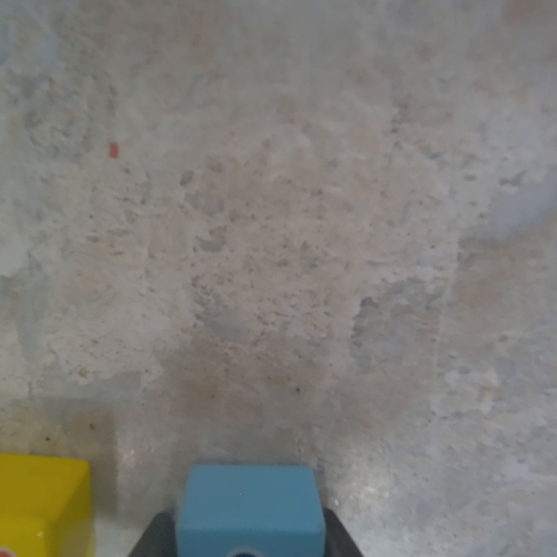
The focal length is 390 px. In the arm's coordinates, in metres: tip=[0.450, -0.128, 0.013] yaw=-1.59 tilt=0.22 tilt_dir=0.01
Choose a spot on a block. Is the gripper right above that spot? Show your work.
Block: pixel (249, 545)
Where the gripper would land: (247, 523)
Gap right in the image ≈ 0.000 m
Gap up in the image ≈ 0.014 m, ignoring height (the point only appears below the landing spot because of the viewpoint)
Image right, in the arm's axes = (cos(yaw), sin(yaw)) = (cos(-1.59), sin(-1.59)) = (-0.019, -1.000)
Image up, in the arm's axes = (-sin(yaw), cos(yaw)) = (1.000, -0.019)
Move = gap right × image right + gap up × image up = 0.000 × (-0.019, -1.000) + 0.014 × (1.000, -0.019) = (0.014, 0.000) m
Goal = tip + move = (0.450, -0.128) + (0.014, 0.000) = (0.464, -0.128) m
Length of the move = √(0.014² + 0.000²) = 0.014 m
Lined up (within 0.02 m)? 0.014 < 0.02, so yes
